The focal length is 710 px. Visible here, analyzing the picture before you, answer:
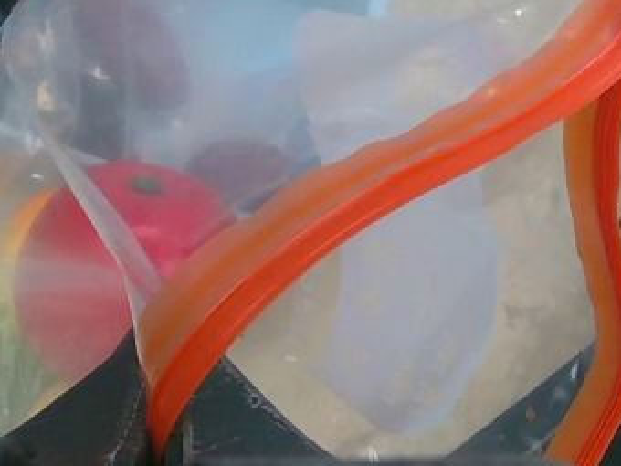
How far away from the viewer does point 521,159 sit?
1.766ft

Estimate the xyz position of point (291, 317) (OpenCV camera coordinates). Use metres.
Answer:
(-0.012, 0.049, 0.426)

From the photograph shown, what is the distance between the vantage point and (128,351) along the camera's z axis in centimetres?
10.8

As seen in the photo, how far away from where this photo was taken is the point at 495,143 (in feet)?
0.329

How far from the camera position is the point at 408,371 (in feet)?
1.466

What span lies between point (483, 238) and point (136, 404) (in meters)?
0.438

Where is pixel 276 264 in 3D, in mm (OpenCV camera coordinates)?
(-4, 4, 89)

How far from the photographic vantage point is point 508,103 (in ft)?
0.338

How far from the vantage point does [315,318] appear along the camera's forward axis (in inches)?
16.99

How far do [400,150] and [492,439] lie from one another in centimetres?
40.4

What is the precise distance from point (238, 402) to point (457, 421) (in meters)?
0.391

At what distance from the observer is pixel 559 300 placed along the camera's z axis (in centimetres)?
51.8

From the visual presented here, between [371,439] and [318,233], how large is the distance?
0.361 meters

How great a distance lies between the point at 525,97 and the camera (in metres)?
0.104

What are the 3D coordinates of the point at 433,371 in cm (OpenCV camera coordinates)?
(7.4, 8.5, 45.5)

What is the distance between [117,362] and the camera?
0.338ft
